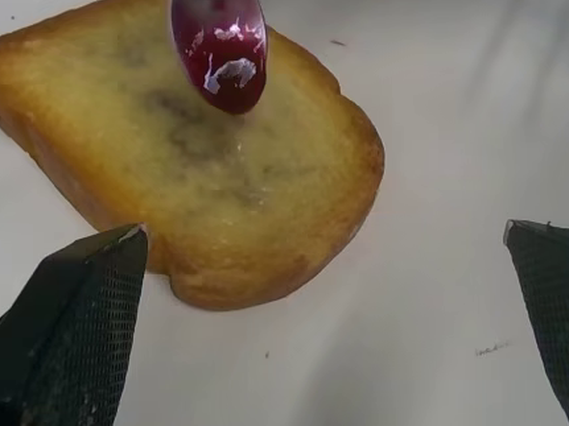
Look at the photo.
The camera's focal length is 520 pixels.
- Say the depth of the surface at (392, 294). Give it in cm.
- 18.1 cm
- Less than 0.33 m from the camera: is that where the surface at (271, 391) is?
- yes
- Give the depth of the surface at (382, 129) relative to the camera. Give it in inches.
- 8.8 in
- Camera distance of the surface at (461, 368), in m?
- 0.170 m
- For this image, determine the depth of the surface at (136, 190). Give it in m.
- 0.160 m
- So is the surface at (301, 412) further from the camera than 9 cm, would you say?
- yes
